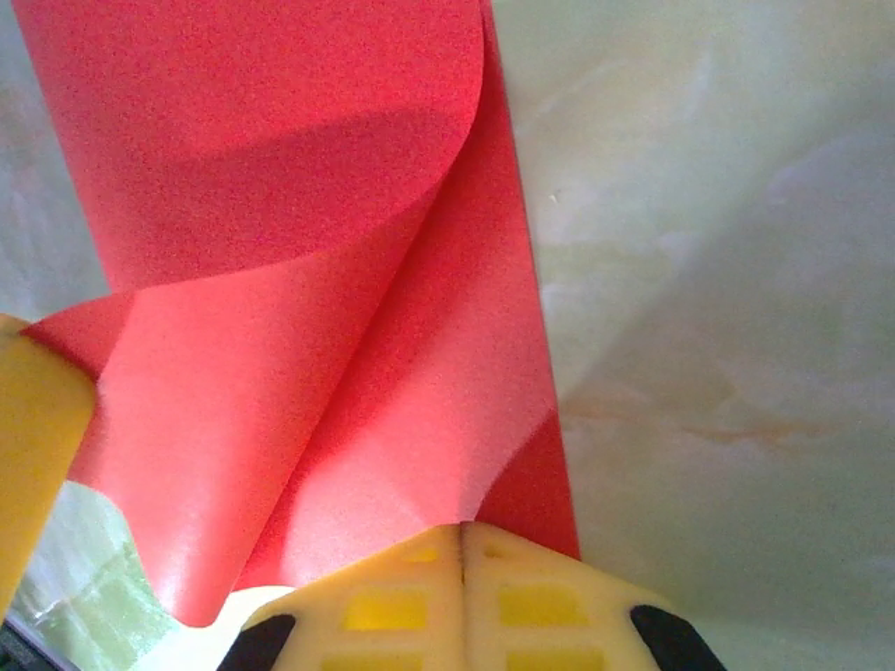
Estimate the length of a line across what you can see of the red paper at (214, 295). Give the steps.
Actual span ≈ 6.5 cm
Opposite edges: (37, 324), (528, 244)
Span in pixels = √((528 - 37)² + (324 - 244)²) = 497 px
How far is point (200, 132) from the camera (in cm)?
9.3
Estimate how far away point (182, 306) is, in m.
0.072
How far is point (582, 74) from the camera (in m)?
0.059
